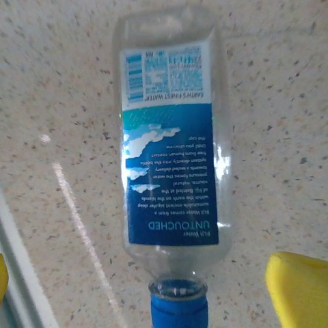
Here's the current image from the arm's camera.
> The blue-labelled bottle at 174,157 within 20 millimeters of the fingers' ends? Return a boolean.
False
